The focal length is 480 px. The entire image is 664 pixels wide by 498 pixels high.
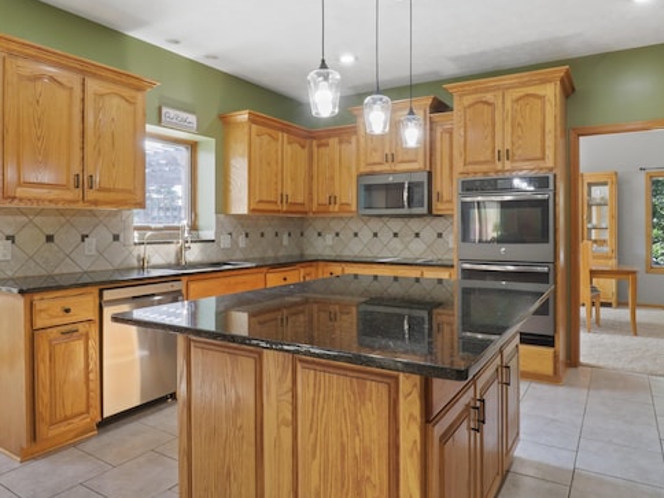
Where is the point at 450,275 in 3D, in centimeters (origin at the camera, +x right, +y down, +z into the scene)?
(105, 23, 433)

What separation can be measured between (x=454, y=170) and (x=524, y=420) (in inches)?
81.6

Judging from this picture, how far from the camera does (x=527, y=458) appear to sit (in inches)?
105

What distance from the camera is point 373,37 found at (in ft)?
12.3

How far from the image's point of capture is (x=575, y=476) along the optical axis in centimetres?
248

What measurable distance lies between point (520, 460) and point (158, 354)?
2.30 metres

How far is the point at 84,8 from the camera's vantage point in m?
3.17

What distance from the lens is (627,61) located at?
13.3 ft

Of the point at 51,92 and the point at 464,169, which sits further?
the point at 464,169

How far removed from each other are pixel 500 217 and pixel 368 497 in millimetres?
3038

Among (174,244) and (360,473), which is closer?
(360,473)

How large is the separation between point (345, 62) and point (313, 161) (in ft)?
4.08

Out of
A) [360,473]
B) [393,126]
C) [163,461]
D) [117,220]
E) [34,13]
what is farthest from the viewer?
[393,126]

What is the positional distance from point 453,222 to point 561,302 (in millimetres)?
1132

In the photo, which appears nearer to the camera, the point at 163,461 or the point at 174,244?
the point at 163,461

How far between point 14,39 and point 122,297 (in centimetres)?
156

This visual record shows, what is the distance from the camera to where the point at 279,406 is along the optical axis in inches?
61.0

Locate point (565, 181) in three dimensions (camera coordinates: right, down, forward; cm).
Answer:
(208, -60, 434)

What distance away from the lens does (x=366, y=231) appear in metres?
5.33

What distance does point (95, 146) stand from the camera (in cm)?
304

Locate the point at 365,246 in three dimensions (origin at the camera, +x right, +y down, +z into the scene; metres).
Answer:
(0.37, -0.03, 5.34)

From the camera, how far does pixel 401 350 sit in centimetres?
125

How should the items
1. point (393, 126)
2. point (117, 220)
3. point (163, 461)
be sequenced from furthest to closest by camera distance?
point (393, 126), point (117, 220), point (163, 461)
